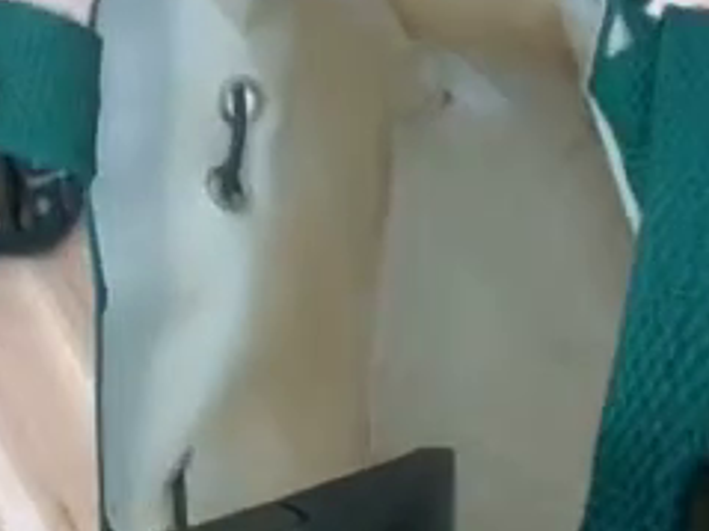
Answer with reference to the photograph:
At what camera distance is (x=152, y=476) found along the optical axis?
0.19m

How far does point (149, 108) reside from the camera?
0.597 feet

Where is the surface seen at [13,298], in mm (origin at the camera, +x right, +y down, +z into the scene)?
(-119, 12, 360)

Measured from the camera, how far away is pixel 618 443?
3.67 inches

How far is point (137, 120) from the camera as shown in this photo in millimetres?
181

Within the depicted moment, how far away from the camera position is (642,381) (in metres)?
0.09

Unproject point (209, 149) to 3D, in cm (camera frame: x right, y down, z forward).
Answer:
(-2.6, -2.1, 18.8)

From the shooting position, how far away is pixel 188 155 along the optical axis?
0.19m

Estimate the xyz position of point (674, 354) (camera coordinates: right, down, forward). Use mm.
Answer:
(33, 9, 95)

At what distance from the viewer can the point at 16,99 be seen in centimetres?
17.6

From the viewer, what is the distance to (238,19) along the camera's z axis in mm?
187

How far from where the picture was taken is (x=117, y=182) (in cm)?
18.1
